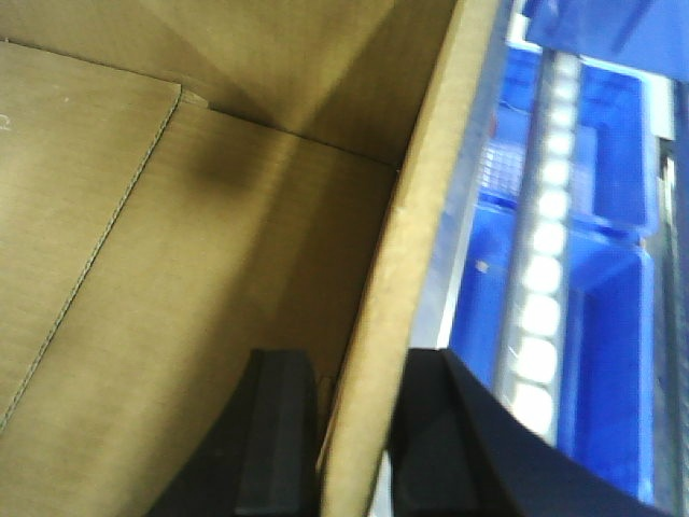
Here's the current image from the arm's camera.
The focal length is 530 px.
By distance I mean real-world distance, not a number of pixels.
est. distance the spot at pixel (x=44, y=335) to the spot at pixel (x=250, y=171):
14 cm
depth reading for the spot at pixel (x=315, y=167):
33 cm
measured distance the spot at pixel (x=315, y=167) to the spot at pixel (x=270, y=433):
26 cm
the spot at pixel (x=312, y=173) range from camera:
33 cm
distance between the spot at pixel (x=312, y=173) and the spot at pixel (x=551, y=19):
33 cm
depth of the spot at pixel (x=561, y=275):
41 cm
